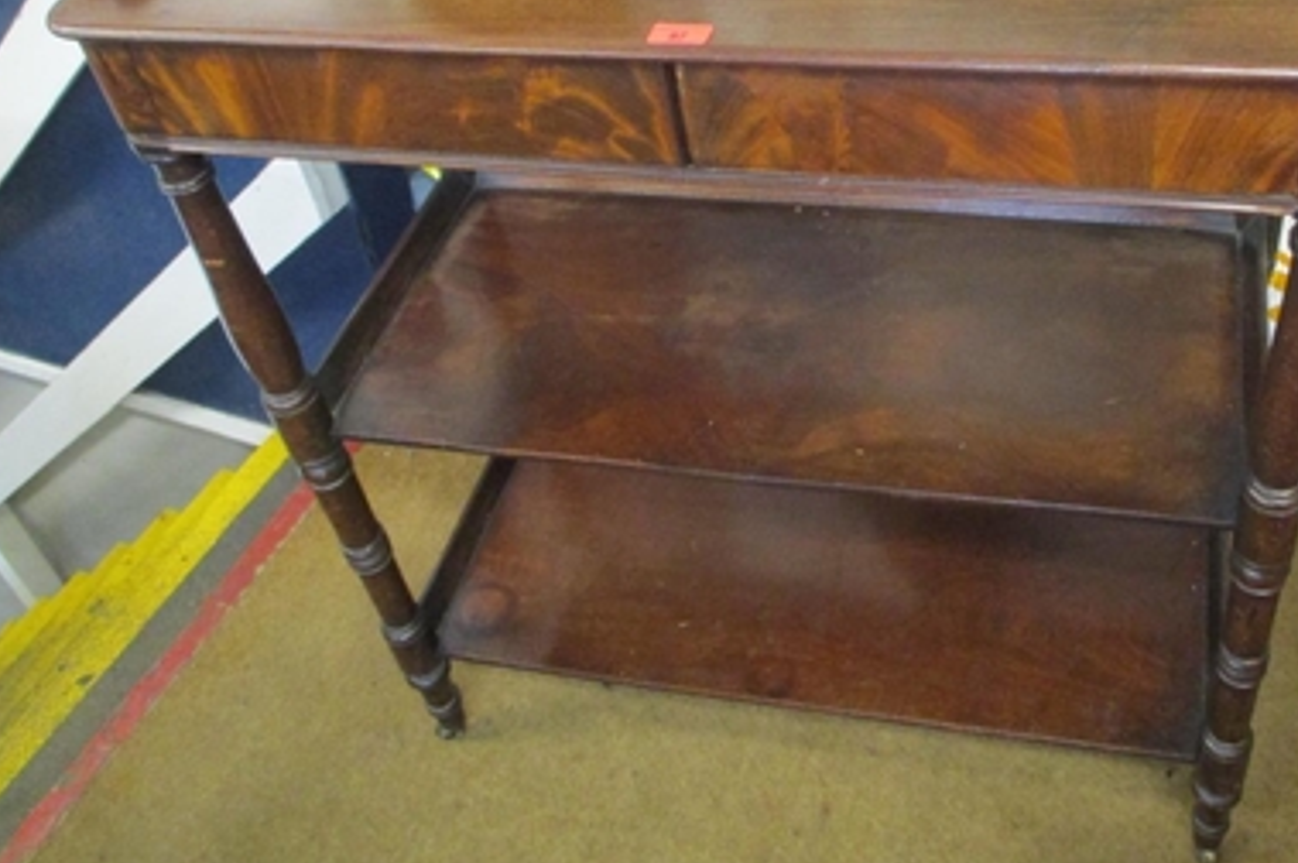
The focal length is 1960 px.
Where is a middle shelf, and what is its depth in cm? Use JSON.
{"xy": [813, 347], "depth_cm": 184.4}
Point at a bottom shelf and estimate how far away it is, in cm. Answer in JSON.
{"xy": [840, 604], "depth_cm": 203.3}
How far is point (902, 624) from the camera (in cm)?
200.3
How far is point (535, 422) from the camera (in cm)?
181.7
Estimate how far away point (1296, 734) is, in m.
2.034
